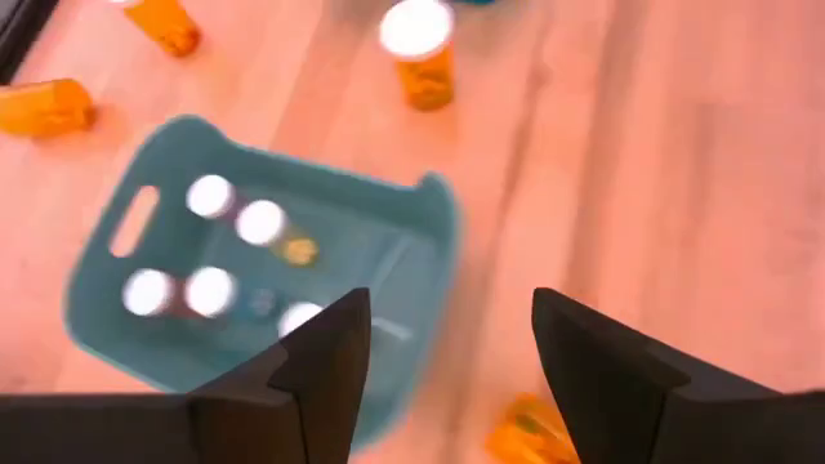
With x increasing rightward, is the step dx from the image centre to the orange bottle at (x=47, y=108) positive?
No
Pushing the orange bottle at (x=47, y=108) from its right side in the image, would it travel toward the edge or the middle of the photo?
The edge
